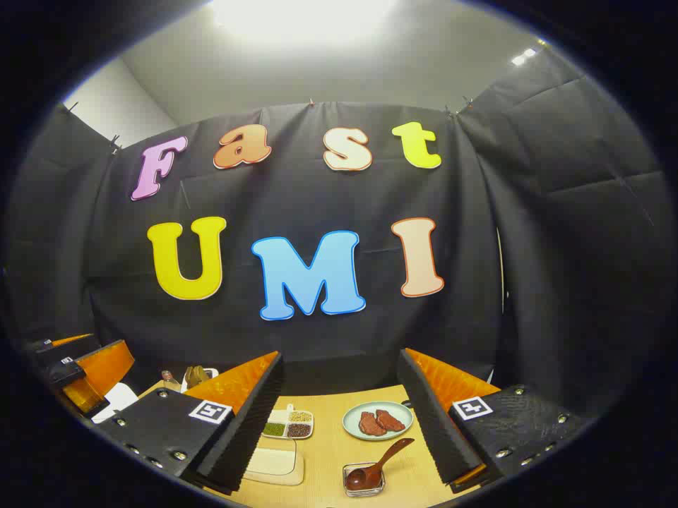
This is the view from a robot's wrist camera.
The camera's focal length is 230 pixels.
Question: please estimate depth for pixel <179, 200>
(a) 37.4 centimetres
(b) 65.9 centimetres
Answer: b

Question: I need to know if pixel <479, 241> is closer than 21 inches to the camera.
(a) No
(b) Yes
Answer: a

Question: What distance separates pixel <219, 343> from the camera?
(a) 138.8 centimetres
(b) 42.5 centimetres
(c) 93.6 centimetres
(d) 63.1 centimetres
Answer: d

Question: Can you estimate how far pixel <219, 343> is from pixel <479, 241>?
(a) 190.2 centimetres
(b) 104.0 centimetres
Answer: b

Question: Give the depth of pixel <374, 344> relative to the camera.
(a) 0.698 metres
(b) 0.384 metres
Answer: a

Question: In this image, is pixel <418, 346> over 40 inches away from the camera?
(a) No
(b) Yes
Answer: a

